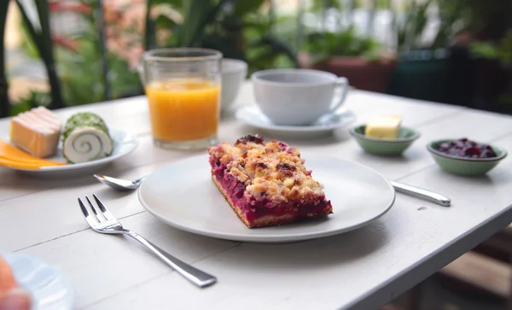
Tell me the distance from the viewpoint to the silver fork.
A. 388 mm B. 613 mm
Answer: B
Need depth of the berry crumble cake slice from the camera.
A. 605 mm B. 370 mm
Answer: A
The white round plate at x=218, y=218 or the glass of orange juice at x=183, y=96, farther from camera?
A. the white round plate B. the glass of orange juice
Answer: B
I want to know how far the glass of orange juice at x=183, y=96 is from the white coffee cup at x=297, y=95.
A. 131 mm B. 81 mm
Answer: A
